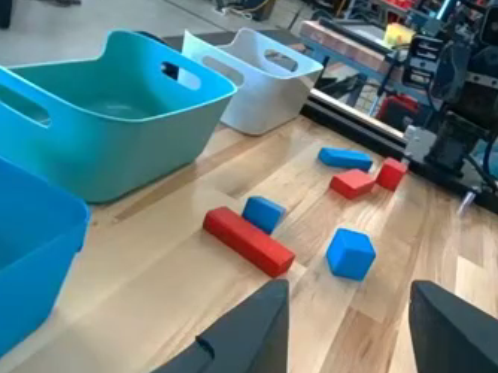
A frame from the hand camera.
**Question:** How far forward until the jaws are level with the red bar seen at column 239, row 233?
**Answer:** around 10.0 in

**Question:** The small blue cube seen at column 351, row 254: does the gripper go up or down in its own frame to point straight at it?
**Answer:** down

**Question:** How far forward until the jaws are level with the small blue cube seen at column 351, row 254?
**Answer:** around 10.6 in

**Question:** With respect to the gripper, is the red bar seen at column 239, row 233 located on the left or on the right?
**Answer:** left

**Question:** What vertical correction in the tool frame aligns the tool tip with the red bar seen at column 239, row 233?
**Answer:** down by 3.2 in

